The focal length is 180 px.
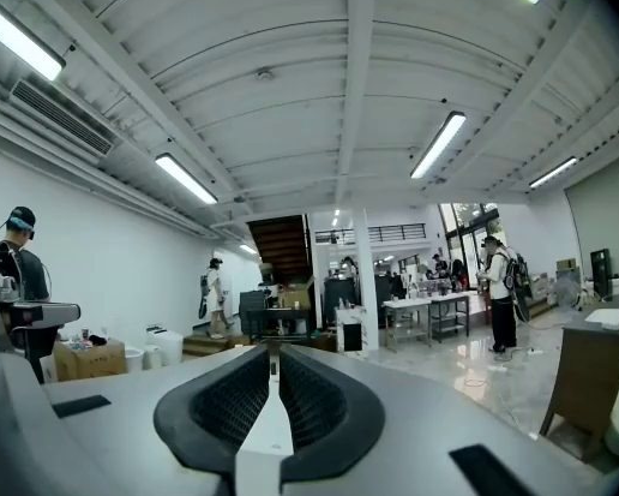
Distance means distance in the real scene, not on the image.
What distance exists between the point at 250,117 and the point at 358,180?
207.4 cm

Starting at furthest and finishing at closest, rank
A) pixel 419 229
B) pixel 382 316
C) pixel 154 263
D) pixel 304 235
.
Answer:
pixel 419 229 > pixel 304 235 > pixel 382 316 > pixel 154 263

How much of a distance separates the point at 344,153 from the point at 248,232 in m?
2.916

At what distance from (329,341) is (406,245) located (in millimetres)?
5126

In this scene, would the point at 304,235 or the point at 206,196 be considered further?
the point at 304,235

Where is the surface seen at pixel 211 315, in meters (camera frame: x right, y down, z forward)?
(-1.942, 1.367, 3.185)

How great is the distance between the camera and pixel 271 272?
4.322 meters

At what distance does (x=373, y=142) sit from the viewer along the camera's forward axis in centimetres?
213.5

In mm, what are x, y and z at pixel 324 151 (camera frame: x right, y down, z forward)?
(222, -1255, 2259)

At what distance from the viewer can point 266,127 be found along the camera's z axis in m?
1.729

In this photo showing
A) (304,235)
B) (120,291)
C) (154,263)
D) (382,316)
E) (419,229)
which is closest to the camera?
(120,291)

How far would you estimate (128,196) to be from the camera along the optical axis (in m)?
1.683

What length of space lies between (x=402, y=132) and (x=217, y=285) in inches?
148.47

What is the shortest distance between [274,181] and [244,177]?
49.1 centimetres

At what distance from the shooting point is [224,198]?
3.033m

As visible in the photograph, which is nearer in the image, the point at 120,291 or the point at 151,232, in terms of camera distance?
the point at 120,291

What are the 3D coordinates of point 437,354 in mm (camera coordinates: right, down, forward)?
(1954, 1538, 2247)

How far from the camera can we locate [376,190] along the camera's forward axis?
340.8cm

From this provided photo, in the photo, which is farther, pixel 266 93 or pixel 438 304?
pixel 438 304

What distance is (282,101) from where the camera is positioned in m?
1.444

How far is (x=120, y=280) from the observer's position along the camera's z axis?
1.757m

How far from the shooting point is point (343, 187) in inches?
112.82

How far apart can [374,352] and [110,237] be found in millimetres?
4440
